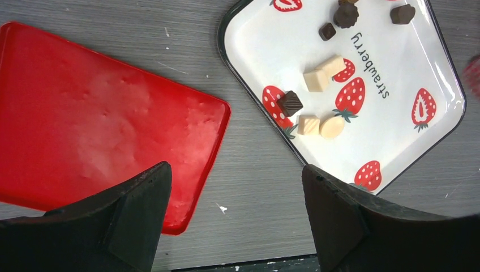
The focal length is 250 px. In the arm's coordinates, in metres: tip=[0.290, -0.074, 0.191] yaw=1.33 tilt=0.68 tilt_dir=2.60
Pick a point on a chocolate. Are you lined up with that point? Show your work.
Chocolate: pixel (288, 103)
Where the gripper would land if it went straight down: (206, 121)
Offset right in the image ~ 0.106 m
Offset up in the image ~ 0.022 m
Image right, in the arm's axes = (cos(yaw), sin(yaw)) = (cos(1.33), sin(1.33)) = (0.238, 0.971)
Image up, in the arm's axes = (-sin(yaw), cos(yaw)) = (-0.971, 0.238)
Move = offset right * image right + offset up * image up = 0.106 * (0.238, 0.971) + 0.022 * (-0.971, 0.238) = (0.004, 0.108) m
Target = tip + move = (0.290, -0.074) + (0.004, 0.108) = (0.294, 0.034) m
Length of the move = sqrt(0.004**2 + 0.108**2) = 0.108 m
Lined up (within 0.02 m)? 0.108 >= 0.02, so no
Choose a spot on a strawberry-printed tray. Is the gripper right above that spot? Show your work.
Strawberry-printed tray: pixel (395, 94)
Where the gripper would land if it went straight down: (206, 121)
Offset right in the image ~ 0.286 m
Offset up in the image ~ 0.029 m
Image right, in the arm's axes = (cos(yaw), sin(yaw)) = (cos(1.33), sin(1.33)) = (0.238, 0.971)
Image up, in the arm's axes = (-sin(yaw), cos(yaw)) = (-0.971, 0.238)
Move = offset right * image right + offset up * image up = 0.286 * (0.238, 0.971) + 0.029 * (-0.971, 0.238) = (0.040, 0.285) m
Target = tip + move = (0.290, -0.074) + (0.040, 0.285) = (0.330, 0.211) m
Length of the move = sqrt(0.040**2 + 0.285**2) = 0.288 m
Lined up (within 0.02 m)? 0.288 >= 0.02, so no
